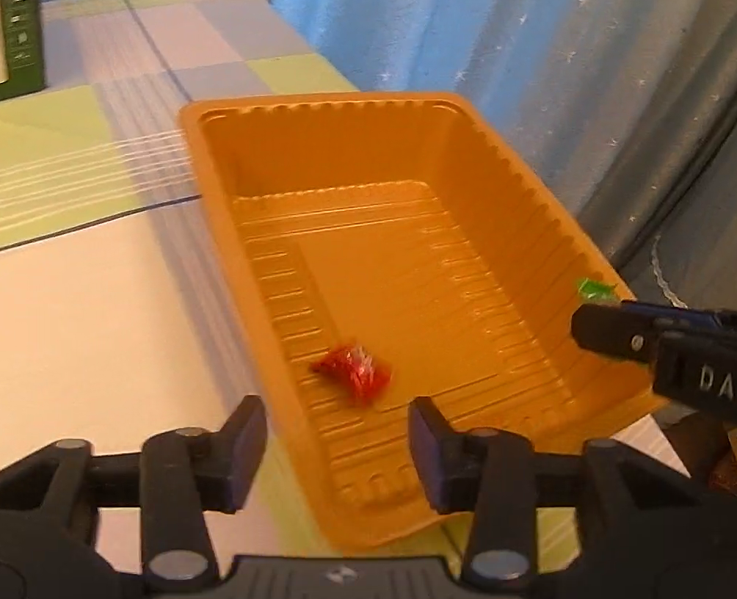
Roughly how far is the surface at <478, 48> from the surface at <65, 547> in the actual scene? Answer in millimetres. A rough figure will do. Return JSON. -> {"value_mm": 994}
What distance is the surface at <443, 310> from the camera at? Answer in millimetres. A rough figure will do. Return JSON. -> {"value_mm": 349}
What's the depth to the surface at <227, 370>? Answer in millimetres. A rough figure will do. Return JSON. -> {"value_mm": 285}
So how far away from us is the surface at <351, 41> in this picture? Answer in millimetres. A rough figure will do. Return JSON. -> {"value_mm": 812}
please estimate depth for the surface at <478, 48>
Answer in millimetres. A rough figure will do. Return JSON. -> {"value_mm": 896}
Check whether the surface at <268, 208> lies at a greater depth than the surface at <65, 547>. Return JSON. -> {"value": true}
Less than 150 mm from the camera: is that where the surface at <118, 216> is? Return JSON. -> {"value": false}
